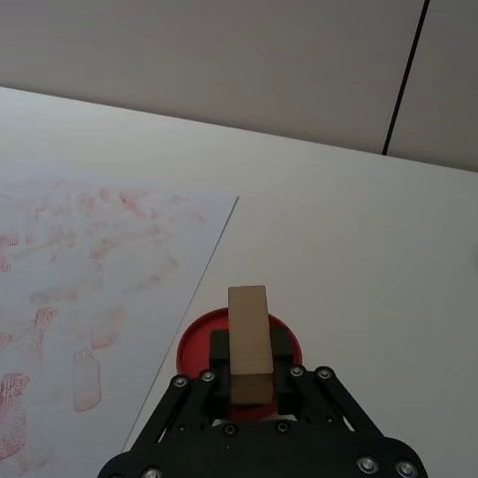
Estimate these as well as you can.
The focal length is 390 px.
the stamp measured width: 0.017 metres
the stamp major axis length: 0.049 metres
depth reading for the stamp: 0.160 metres
